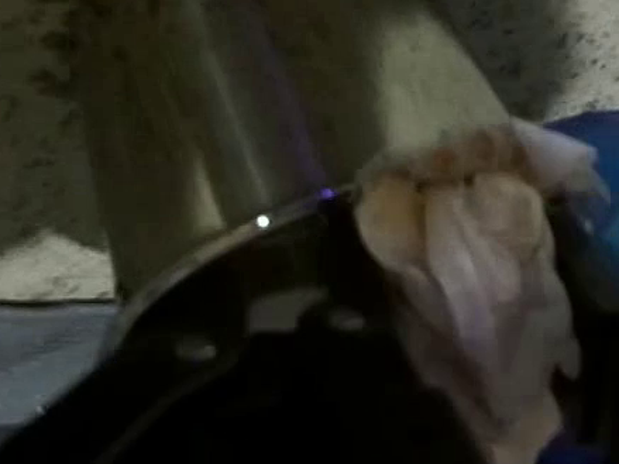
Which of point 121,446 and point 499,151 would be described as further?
point 499,151

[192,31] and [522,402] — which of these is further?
[192,31]

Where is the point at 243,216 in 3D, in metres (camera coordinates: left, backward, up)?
(0.011, -0.166, 0.003)

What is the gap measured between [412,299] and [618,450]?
3.3 cm

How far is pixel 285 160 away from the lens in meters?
0.17

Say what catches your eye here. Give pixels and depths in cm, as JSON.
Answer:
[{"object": "silver pot", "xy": [250, 72], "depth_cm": 18.1}, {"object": "garlic", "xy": [477, 271], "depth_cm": 14.9}]

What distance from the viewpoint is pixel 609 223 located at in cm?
33.6

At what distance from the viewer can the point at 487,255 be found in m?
0.15

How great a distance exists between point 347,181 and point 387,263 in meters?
0.02

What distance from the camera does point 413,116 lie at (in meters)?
0.17

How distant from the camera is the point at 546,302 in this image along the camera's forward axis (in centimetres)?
15.2

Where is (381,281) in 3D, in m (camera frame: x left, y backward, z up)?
(-0.010, -0.145, -0.007)

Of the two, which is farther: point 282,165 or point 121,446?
point 282,165

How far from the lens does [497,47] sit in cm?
28.8

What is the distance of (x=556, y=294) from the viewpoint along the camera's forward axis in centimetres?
15.1

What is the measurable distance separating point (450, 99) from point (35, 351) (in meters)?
0.21

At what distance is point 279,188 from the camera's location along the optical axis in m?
0.17

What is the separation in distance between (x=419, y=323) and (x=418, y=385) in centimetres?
4.0
